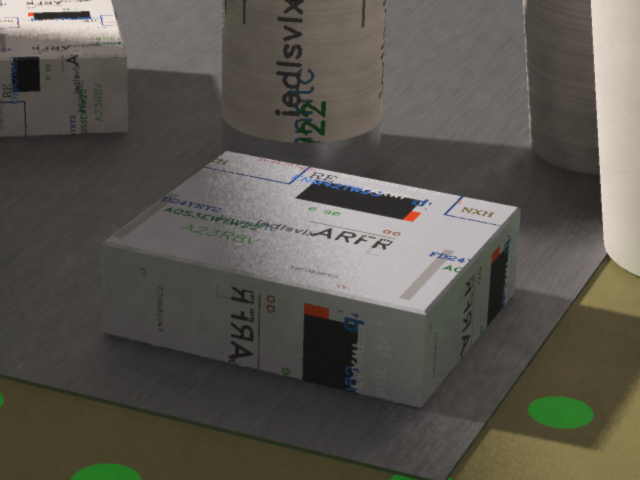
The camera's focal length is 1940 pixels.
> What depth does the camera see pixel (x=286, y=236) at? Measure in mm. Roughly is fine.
525
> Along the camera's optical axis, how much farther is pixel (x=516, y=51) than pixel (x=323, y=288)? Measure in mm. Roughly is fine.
263
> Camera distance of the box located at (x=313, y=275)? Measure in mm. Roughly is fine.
503
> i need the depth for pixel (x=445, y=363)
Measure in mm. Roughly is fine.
509
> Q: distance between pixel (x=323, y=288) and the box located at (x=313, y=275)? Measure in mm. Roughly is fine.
8
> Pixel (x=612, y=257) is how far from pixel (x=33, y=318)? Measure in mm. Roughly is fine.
174
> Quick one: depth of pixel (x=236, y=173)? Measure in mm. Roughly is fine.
564
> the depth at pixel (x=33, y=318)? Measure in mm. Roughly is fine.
538
